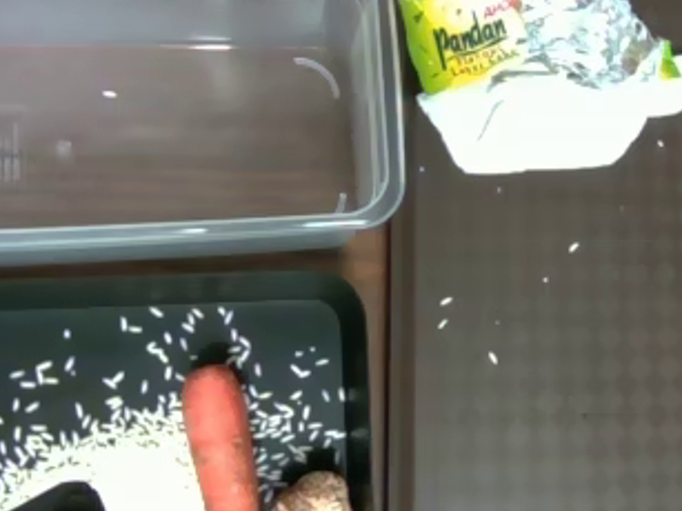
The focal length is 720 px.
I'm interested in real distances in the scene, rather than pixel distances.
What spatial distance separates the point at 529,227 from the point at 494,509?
0.152 meters

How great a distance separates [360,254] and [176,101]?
125 millimetres

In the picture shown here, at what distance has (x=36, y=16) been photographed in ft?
1.221

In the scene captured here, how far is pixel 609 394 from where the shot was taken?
14.82 inches

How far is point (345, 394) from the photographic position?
0.372 meters

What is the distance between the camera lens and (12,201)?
38.2cm

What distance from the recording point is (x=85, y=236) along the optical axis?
0.976 feet

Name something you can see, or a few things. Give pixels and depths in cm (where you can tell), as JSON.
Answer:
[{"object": "clear tub", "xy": [69, 85]}, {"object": "yellow-green wrapper", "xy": [467, 36], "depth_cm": 39.6}]

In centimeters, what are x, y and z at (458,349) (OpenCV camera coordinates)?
(6.3, 5.0, 37.8)

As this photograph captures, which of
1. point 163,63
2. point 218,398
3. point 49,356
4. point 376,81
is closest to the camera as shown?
point 376,81

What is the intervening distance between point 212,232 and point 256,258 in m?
0.085

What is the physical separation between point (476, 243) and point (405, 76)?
10.0 centimetres

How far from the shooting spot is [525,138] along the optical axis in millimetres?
388

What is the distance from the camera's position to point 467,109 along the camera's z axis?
389 mm

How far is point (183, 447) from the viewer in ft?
1.194

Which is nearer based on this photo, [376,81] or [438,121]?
[376,81]

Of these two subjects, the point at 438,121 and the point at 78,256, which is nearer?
the point at 78,256

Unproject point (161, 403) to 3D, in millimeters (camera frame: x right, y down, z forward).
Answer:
(-86, 72, 368)
